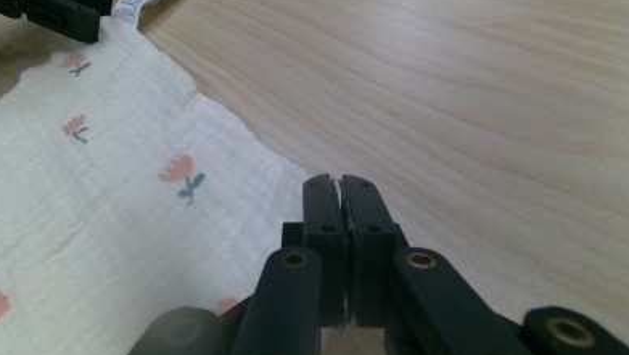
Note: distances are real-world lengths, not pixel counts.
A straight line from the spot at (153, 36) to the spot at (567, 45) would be 233 millimetres long.
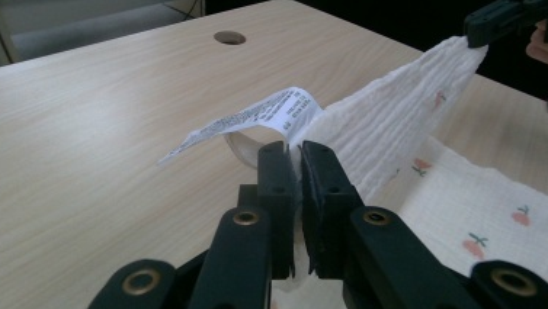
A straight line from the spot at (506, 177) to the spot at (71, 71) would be 483 millimetres long.
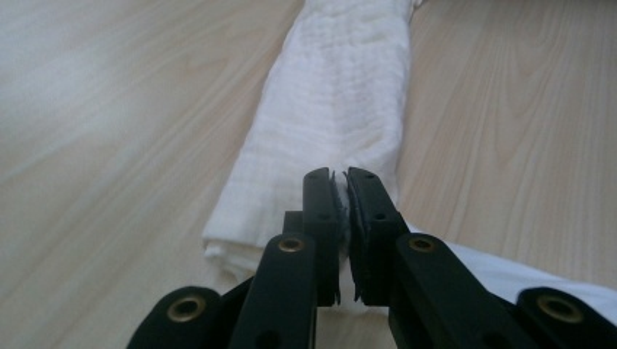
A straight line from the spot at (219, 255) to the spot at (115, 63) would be 141 millimetres long.
